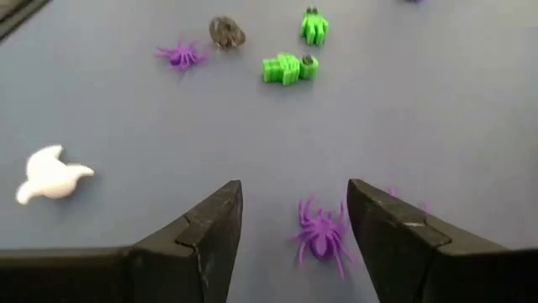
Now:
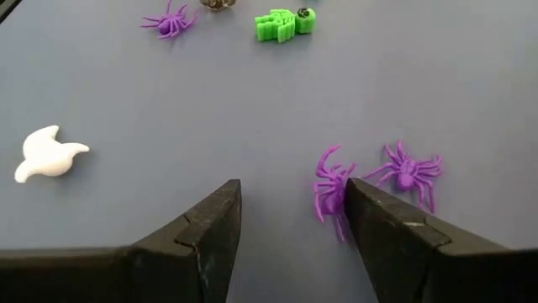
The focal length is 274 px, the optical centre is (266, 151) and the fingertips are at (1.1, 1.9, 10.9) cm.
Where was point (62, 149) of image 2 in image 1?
[67, 171]
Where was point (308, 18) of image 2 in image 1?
[311, 65]
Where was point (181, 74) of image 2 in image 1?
[189, 105]
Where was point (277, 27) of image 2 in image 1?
[283, 71]
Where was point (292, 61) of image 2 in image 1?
[294, 102]
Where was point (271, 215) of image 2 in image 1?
[260, 253]
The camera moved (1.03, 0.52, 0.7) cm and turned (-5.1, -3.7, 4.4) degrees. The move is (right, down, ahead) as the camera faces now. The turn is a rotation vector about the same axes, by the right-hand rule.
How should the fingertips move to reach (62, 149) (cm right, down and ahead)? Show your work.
Same point in image 1: (67, 171)
Lens distortion: small
Corrected for the turn = (67, 171) rotated by (5.1, 3.7, -4.4) degrees = (95, 160)
Parallax in x = 95 - 62 = 33 px
Pixels from centre = 95 - 266 = -171 px
Depth = (focal length · move right - pixels from centre · move ahead) / parallax = (274 · 1.03 - (-171) · 0.7) / 33 = (282.22 - (-119.7)) / 33 = 401.92 / 33 = 12.2 cm
Right of the camera = (x - centre x) · depth / focal length = (62 - 266) · 12.2 / 274 = -9.1 cm
Down from the camera = (y - centre y) · depth / focal length = (149 - 151) · 12.2 / 274 = -0.1 cm
Offset = (right, down, depth) - fingertips = (-9.1, -0.1, 12.2) - (1.1, 1.9, 10.9) = (-10.2, -2.0, 1.3) cm
Between the fingers? no
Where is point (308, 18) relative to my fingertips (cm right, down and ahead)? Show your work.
Same point in image 1: (311, 65)
Lens distortion: small
Corrected for the turn = (311, 65) rotated by (5.1, 3.7, -4.4) degrees = (323, 32)
Parallax in x = 323 - 308 = 15 px
Pixels from centre = 323 - 266 = 57 px
Depth = (focal length · move right - pixels from centre · move ahead) / parallax = (274 · 1.03 - 57 · 0.7) / 15 = (282.22 - 39.9) / 15 = 242.32 / 15 = 16.2 cm
Right of the camera = (x - centre x) · depth / focal length = (308 - 266) · 16.2 / 274 = 2.5 cm
Down from the camera = (y - centre y) · depth / focal length = (18 - 151) · 16.2 / 274 = -7.9 cm
Offset = (right, down, depth) - fingertips = (2.5, -7.9, 16.2) - (1.1, 1.9, 10.9) = (1.4, -9.8, 5.3) cm
Between the fingers? no
